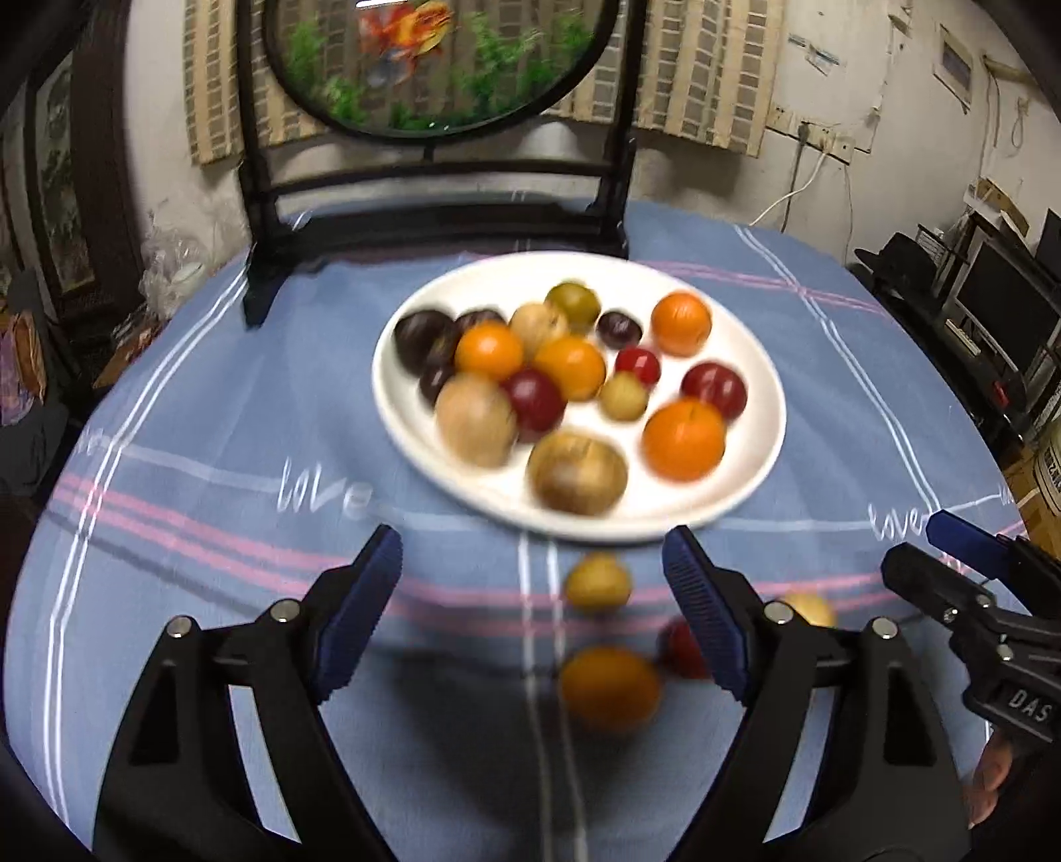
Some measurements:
Question: How wide is the small yellow-green fruit at (597,582), for grasping purposes?
Answer: 3 cm

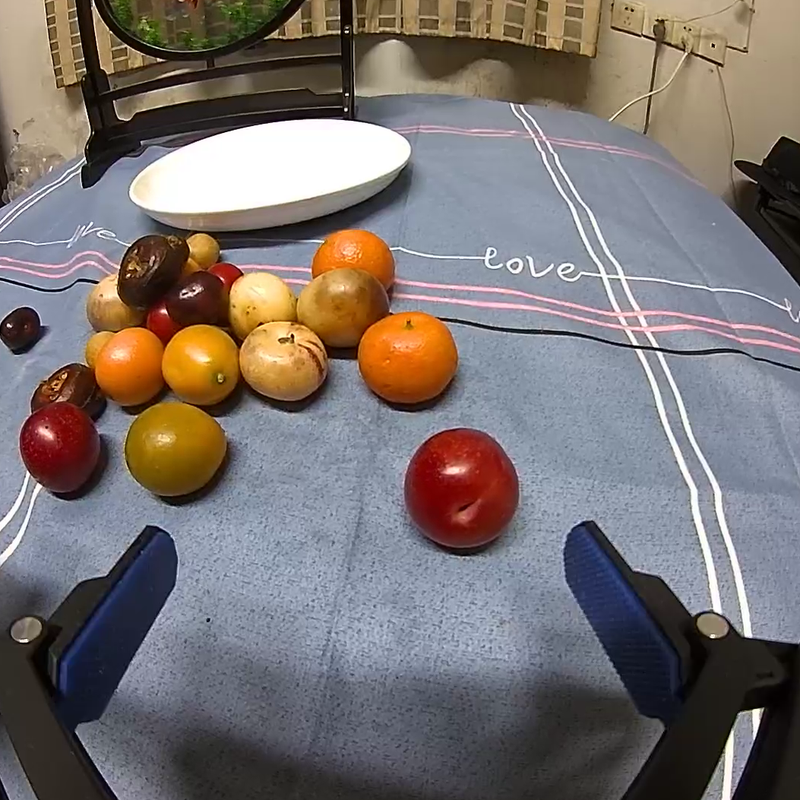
Question: How wide is the red plum at (460,488), for grasping purposes?
a) 4 cm
b) 2 cm
Answer: a

